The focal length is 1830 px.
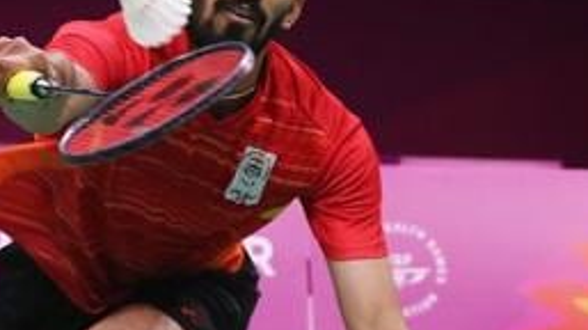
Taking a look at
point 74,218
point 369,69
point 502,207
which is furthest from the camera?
point 369,69

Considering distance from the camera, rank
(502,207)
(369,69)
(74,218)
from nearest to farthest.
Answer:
(74,218) < (502,207) < (369,69)

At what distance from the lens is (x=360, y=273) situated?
131 inches

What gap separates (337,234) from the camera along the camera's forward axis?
338cm

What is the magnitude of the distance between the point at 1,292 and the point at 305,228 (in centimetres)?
406

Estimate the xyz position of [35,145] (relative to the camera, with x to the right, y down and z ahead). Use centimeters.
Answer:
(-52, -4, 365)

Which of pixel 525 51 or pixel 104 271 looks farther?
pixel 525 51

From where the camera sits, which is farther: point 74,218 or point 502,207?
point 502,207

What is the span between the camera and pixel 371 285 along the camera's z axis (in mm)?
3307

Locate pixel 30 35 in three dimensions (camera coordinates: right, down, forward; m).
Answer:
(-2.03, -1.00, 14.02)

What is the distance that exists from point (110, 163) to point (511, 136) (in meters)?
12.0

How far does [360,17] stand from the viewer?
1481cm

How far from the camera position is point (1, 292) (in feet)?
12.6

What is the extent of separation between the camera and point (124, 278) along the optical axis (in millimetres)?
3648

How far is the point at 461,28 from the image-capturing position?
1500 centimetres

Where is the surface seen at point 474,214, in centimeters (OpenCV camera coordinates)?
(79, 22, 802)

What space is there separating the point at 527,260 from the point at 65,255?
4636mm

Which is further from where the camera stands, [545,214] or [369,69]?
[369,69]

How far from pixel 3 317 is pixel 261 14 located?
3.40 feet

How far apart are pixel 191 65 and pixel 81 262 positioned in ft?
3.04

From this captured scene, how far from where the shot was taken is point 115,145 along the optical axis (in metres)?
2.63

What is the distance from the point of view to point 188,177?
338 cm

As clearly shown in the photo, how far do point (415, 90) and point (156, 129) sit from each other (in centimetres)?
1243
